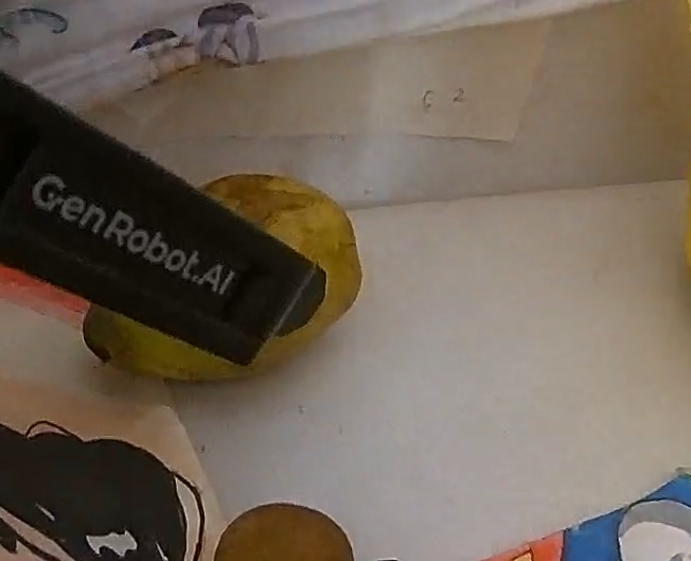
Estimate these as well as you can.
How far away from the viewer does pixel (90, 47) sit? It's roughly 19.5 centimetres from the lens.
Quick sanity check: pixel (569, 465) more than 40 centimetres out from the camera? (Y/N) N
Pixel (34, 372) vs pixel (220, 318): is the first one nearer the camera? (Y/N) N
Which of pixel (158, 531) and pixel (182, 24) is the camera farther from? The farther one is pixel (182, 24).
